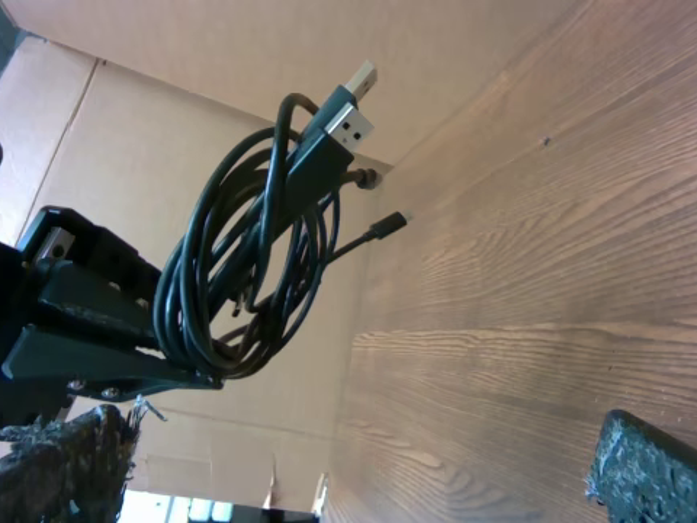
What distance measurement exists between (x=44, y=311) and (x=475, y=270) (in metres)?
0.503

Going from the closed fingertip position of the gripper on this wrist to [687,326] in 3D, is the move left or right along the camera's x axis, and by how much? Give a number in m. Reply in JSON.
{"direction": "right", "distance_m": 0.230}

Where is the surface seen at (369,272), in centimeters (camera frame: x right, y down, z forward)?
(4.8, 2.4, 104.7)

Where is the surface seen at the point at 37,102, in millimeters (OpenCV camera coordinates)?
(-628, -322, 975)

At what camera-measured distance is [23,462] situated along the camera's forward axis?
70 mm

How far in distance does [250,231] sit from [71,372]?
9.8 cm

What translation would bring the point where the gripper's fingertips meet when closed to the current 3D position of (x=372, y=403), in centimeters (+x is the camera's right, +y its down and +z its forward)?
(4.0, 22.0, 75.4)

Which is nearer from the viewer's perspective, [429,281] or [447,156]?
[429,281]

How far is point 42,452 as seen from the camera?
0.241ft

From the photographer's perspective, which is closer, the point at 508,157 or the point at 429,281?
the point at 508,157

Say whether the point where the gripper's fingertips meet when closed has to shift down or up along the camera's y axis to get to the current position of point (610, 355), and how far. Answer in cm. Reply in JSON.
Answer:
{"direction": "down", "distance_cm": 4.1}

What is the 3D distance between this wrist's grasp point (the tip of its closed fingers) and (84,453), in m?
0.050

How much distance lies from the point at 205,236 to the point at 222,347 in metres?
0.057

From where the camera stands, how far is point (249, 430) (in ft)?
3.221

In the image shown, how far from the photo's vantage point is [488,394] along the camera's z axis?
0.517 metres

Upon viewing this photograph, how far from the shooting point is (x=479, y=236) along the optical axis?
0.619 metres

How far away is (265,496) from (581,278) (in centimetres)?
81.7

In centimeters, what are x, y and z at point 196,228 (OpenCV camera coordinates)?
(-5.1, -1.1, 16.2)

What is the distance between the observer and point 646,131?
389mm

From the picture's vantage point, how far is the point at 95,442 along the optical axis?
81mm

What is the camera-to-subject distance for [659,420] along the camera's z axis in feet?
1.039

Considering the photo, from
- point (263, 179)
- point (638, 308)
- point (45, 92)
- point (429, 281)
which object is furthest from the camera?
point (45, 92)

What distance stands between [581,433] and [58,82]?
112.0cm

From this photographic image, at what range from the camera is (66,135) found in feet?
3.196

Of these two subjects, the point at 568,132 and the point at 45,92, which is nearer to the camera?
the point at 568,132

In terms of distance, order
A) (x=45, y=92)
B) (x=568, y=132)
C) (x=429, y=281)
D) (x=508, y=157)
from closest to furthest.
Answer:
(x=568, y=132) → (x=508, y=157) → (x=429, y=281) → (x=45, y=92)

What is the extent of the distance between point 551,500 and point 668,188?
0.904ft
